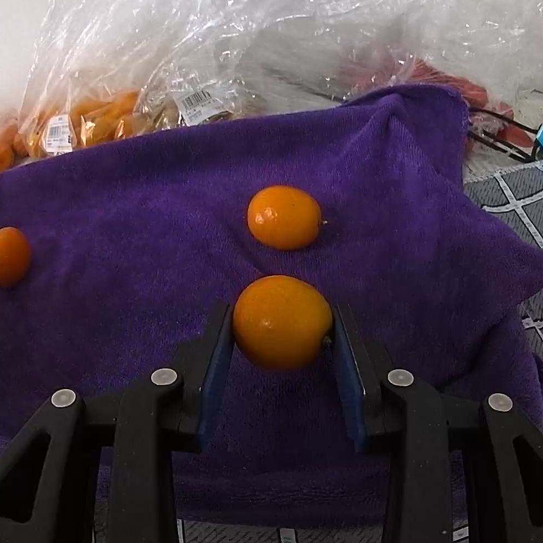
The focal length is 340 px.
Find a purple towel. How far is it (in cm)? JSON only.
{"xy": [144, 226], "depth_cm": 19.7}
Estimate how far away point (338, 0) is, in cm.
18.1
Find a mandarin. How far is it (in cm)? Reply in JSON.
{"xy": [4, 256], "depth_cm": 15.9}
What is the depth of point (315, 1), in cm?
18.7
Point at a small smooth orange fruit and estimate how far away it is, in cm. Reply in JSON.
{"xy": [283, 321], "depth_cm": 10.0}
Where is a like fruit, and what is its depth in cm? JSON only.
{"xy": [284, 216], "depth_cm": 15.9}
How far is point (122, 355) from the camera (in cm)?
13.8
